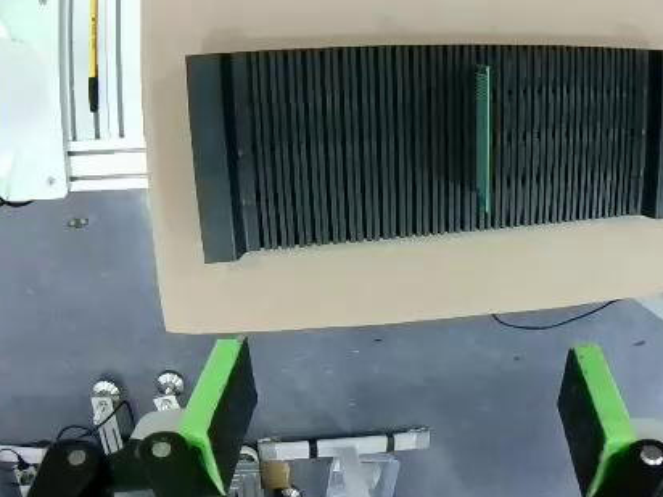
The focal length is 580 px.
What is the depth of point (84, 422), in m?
1.45
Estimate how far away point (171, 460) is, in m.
0.09
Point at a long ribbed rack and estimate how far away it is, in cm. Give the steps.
Position in the image: (335, 148)
Opposite edges: (434, 45), (447, 234)
Apparent span = sqrt((447 - 434)^2 + (234 - 45)^2) = 189 px
Physical span ≈ 17.9 cm
Distance = focal length * physical span / apparent span = 580 * 17.9 / 189 = 54.9 cm
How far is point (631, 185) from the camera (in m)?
0.58
